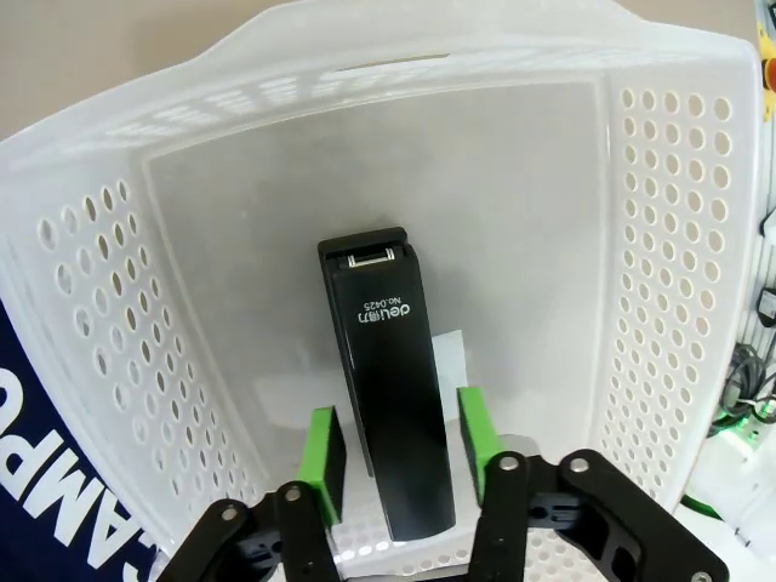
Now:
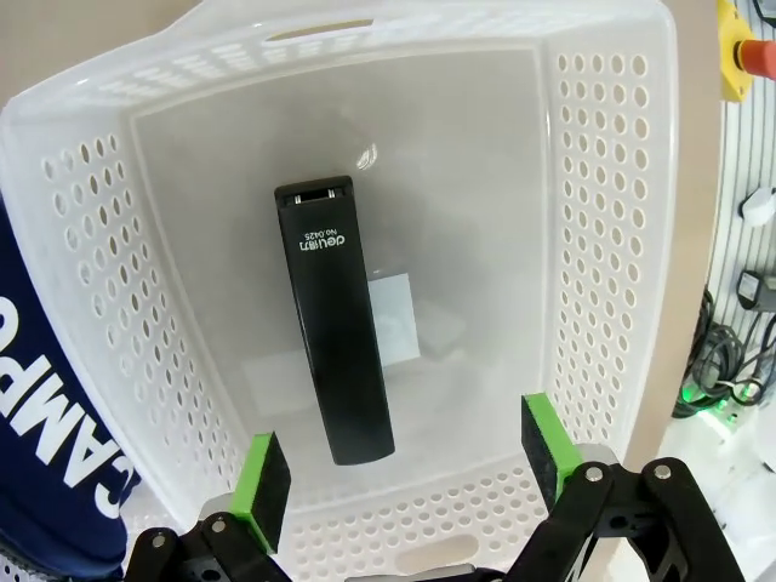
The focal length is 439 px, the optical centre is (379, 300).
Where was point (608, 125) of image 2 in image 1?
[681, 171]
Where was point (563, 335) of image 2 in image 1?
[614, 382]
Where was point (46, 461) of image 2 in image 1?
[66, 542]
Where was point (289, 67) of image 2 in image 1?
[331, 100]
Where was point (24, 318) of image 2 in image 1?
[29, 392]
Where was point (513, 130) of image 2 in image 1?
[570, 169]
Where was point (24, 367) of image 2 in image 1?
[34, 445]
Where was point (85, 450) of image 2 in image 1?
[108, 527]
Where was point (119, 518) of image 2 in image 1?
out of view
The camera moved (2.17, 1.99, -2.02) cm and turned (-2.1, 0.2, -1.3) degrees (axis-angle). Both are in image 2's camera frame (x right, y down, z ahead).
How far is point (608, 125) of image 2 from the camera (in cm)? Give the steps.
Same point in image 1: (681, 171)
Lens distortion: too large to triangulate
Estimated depth ≈ 15.1 cm
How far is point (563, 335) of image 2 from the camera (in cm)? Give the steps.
Same point in image 1: (614, 382)
Lens distortion: too large to triangulate
Estimated depth ≈ 23.5 cm
